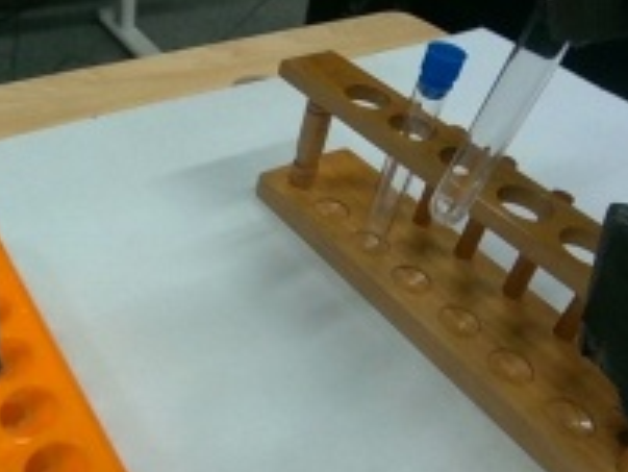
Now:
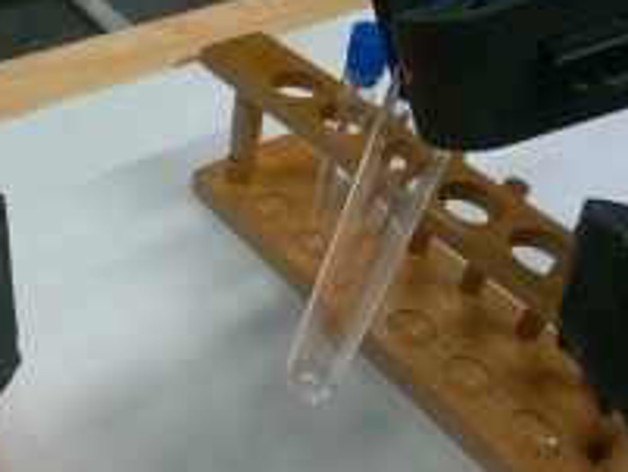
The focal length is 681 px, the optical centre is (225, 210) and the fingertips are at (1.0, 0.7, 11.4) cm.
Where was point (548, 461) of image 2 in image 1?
[583, 441]
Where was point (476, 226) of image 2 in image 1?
[528, 222]
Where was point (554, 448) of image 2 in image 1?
[588, 431]
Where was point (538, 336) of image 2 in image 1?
[573, 337]
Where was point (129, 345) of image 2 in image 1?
[199, 321]
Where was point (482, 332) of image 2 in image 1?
[523, 330]
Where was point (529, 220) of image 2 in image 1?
[576, 221]
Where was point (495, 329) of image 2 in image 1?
[535, 329]
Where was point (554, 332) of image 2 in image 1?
[580, 340]
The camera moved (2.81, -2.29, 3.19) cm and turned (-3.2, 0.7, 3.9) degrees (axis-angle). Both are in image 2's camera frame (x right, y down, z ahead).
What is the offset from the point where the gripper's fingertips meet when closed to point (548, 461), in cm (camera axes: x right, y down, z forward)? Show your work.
Same point in image 1: (583, 441)
Lens distortion: small
Without the rotation = (583, 441) rotated by (3.2, -0.7, -3.9) degrees = (580, 374)
Disparity in y = 374 - 461 = -87 px
Pixels from centre = 374 - 210 = 164 px
Depth = (focal length · move down - pixels from centre · move ahead) / disparity = (681 · (-2.29) - 164 · 3.19) / (-87) = (-1559.49 - 523.16) / (-87) = -2082.65 / (-87) = 23.9 cm
Right of the camera = (x - centre x) · depth / focal length = (548 - 225) · 23.9 / 681 = 11.3 cm
Down from the camera = (y - centre y) · depth / focal length = (461 - 210) · 23.9 / 681 = 8.8 cm
From the fingertips = (right, down, depth) - fingertips = (11.3, 8.8, 23.9) - (1.0, 0.7, 11.4) = (10.3, 8.1, 12.5) cm
Between the fingers? no
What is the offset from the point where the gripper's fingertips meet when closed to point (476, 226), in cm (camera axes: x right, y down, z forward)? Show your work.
Same point in image 1: (528, 222)
Lens distortion: small
Without the rotation = (528, 222) rotated by (3.2, -0.7, -3.9) degrees = (517, 164)
Disparity in y = 164 - 226 = -62 px
Pixels from centre = 164 - 210 = -46 px
Depth = (focal length · move down - pixels from centre · move ahead) / disparity = (681 · (-2.29) - (-46) · 3.19) / (-62) = (-1559.49 - (-146.74)) / (-62) = -1412.75 / (-62) = 22.8 cm
Right of the camera = (x - centre x) · depth / focal length = (476 - 225) · 22.8 / 681 = 8.4 cm
Down from the camera = (y - centre y) · depth / focal length = (226 - 210) · 22.8 / 681 = 0.5 cm
From the fingertips = (right, down, depth) - fingertips = (8.4, 0.5, 22.8) - (1.0, 0.7, 11.4) = (7.4, -0.2, 11.4) cm
Between the fingers? no
